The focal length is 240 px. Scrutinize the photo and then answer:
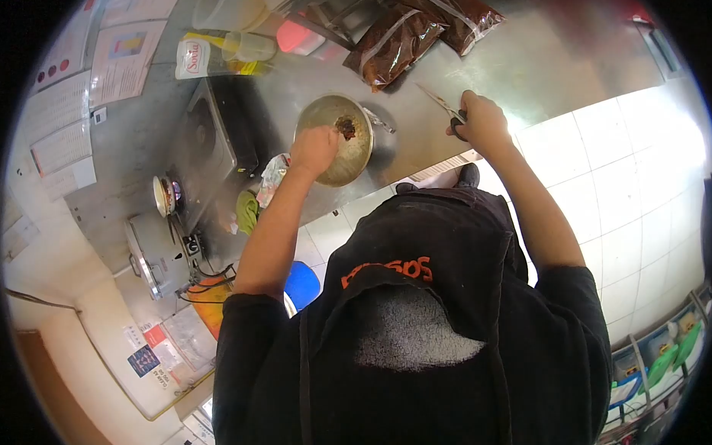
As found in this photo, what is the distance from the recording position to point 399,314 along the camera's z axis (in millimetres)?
209

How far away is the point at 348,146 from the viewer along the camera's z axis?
1.711ft

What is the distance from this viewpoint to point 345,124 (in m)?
0.508

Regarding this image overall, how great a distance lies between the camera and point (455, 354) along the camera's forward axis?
157mm

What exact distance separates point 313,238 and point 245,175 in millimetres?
1133

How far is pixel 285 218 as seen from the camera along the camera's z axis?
1.195 ft

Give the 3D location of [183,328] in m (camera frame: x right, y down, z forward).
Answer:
(-2.120, 1.258, 2.072)

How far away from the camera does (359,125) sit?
0.492 m

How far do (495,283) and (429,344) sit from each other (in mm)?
78

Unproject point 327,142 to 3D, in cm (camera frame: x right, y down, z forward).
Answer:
(-5.2, -14.9, 41.6)

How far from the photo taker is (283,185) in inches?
15.33

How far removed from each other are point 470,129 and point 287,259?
37.2 centimetres

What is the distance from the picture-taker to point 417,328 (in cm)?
19.2

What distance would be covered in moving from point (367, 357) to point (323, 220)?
1508 mm

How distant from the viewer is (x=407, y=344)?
0.179 metres

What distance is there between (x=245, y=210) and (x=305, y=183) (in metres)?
0.427

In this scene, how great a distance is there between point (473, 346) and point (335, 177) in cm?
42.4

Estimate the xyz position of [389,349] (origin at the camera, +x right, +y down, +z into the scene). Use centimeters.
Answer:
(2.8, 10.8, 17.7)
